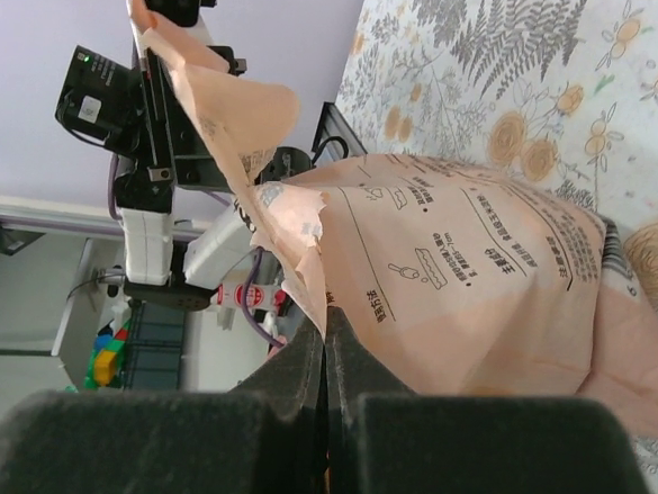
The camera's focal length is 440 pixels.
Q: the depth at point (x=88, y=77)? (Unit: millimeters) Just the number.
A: 352
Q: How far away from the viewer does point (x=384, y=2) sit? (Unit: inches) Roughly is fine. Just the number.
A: 23
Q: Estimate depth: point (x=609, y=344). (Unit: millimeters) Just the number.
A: 197
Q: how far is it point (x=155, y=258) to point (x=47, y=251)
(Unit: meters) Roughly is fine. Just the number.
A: 2.83
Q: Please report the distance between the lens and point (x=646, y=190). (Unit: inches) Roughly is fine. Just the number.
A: 9
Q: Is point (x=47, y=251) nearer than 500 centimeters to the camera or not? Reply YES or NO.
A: YES.
